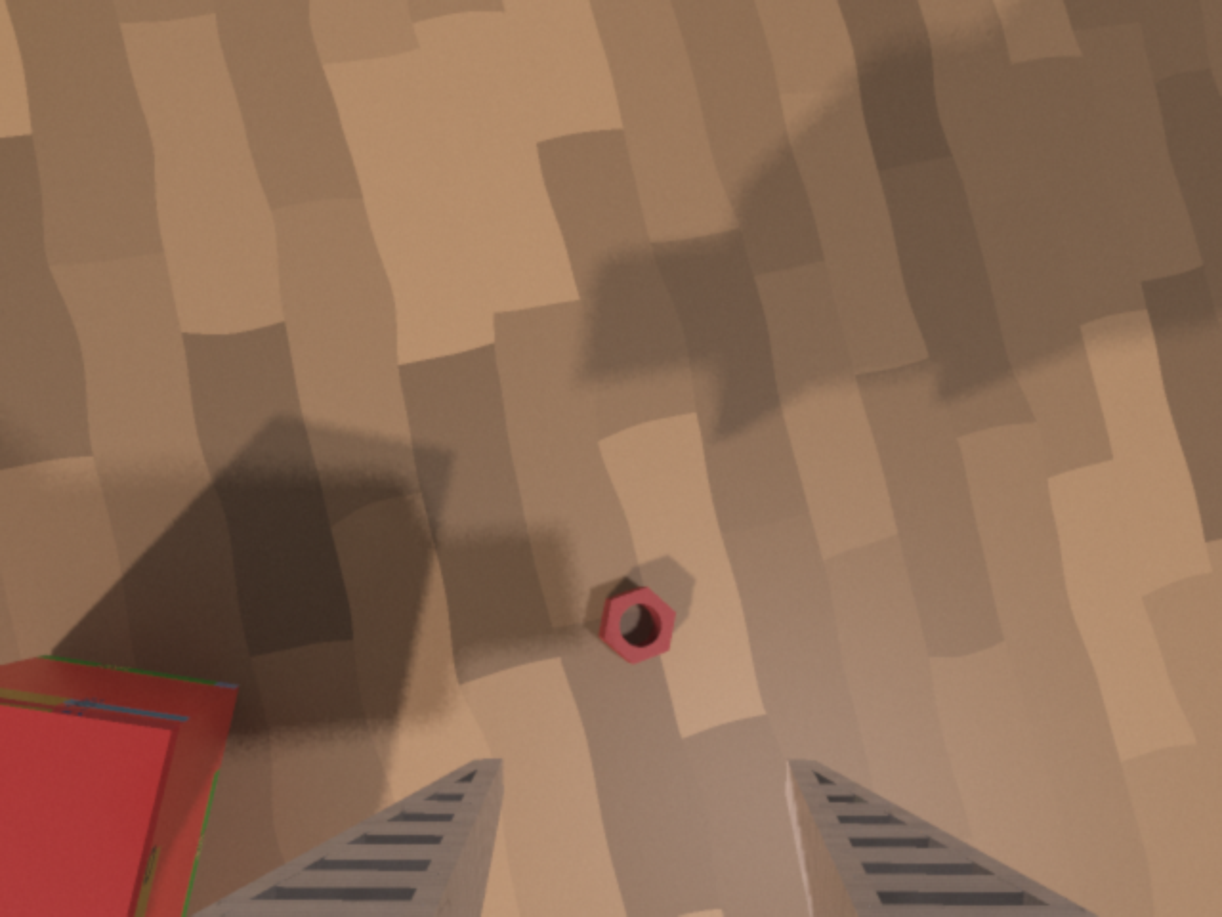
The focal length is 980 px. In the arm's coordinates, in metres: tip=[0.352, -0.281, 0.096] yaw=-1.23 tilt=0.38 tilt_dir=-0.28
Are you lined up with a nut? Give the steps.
Nut: at (657, 633)
Going straight down, the gripper lands at: (568, 707)
Error right in the picture ≈ 0.017 m
Error up in the picture ≈ 0.014 m
Picture right, in the arm's axes = (cos(yaw), sin(yaw)) = (cos(-1.23), sin(-1.23)) = (0.334, -0.942)
Picture up, in the arm's axes = (-sin(yaw), cos(yaw)) = (0.942, 0.334)
Move = error right · picture right + error up · picture up = 0.017 · (0.334, -0.942) + 0.014 · (0.942, 0.334) = (0.019, -0.011) m
Goal = tip + move = (0.352, -0.281) + (0.019, -0.011) = (0.371, -0.292) m
Distance to move = √(0.019² + (-0.011)²) = 0.022 m
Lined up (within 0.02 m)? 0.022 ≥ 0.02, so no
